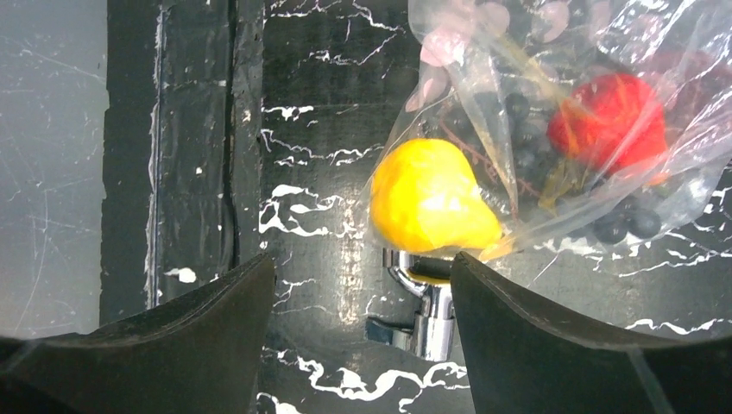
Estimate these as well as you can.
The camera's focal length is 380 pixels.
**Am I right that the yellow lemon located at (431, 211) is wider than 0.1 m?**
no

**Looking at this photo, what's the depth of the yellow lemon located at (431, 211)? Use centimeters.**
about 21.7 cm

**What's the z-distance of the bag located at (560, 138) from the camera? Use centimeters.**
about 23.7 cm

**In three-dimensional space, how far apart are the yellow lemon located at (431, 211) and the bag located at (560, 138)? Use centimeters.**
about 10.0 cm

